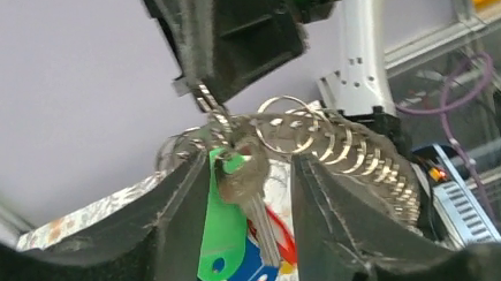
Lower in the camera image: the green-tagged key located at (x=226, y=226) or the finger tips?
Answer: The green-tagged key located at (x=226, y=226)
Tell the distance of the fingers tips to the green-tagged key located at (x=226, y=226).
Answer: Roughly 25 millimeters
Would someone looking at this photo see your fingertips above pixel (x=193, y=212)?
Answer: Yes
